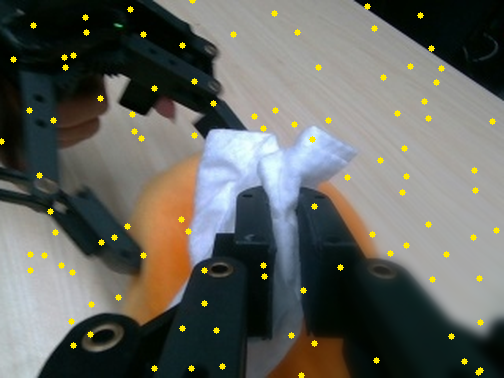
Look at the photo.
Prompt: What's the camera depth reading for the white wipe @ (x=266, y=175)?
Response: 10.3 cm

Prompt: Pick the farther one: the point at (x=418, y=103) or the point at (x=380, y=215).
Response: the point at (x=418, y=103)

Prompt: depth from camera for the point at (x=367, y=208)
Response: 29.0 cm

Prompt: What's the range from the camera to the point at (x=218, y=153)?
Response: 11.8 cm

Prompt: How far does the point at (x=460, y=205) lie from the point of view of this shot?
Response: 31.4 cm

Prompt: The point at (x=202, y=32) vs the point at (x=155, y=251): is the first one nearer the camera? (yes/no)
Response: no

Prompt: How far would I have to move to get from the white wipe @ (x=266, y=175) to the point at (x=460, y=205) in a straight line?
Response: 28.2 cm

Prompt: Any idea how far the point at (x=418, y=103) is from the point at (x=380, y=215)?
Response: 19.9 cm

